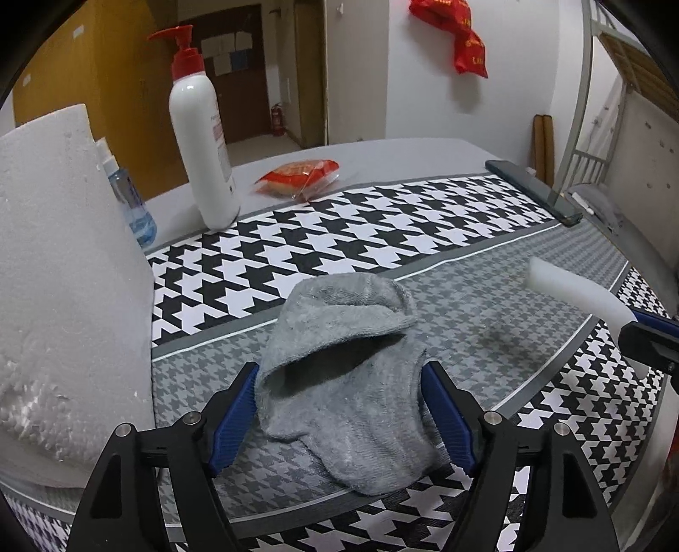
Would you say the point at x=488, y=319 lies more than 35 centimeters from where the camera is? No.
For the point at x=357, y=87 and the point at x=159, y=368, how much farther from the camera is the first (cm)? 99.0 centimeters more distance.
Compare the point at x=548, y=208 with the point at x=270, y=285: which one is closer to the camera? the point at x=270, y=285
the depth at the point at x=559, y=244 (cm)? The point at x=559, y=244 sits about 20.9 centimeters away.
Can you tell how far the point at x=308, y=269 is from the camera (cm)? Roughly 18.4 centimeters from the viewpoint.
